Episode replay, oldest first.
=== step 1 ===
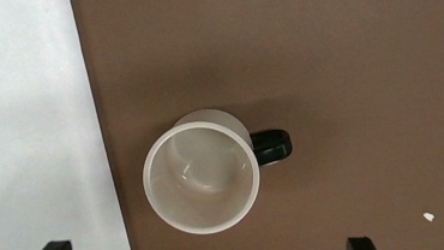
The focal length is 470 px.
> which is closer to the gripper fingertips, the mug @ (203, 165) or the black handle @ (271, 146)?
black handle
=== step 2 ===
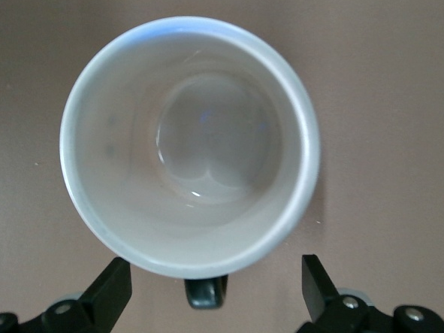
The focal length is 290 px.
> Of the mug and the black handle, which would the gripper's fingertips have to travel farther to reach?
mug
